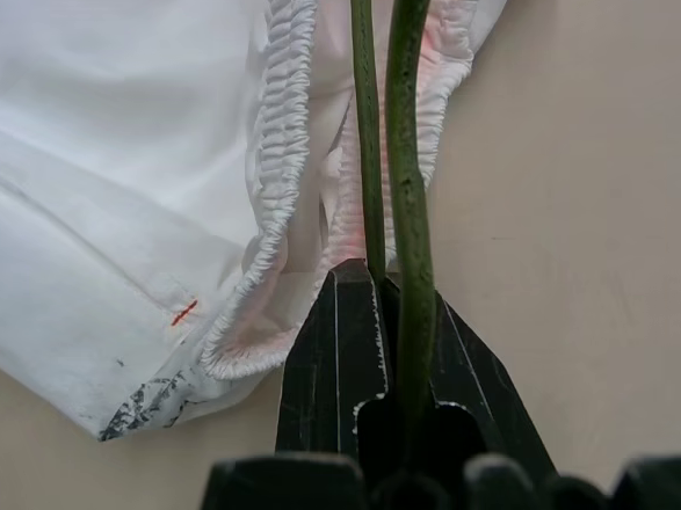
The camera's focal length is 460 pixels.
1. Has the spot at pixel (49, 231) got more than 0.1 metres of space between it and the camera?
yes
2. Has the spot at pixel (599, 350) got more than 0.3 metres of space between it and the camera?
no
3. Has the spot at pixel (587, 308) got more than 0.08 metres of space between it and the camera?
yes
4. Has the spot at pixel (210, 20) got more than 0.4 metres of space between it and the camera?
no
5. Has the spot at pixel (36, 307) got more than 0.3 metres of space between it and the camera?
no
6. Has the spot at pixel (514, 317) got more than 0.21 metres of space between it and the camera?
no
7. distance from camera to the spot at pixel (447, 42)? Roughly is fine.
0.12 metres
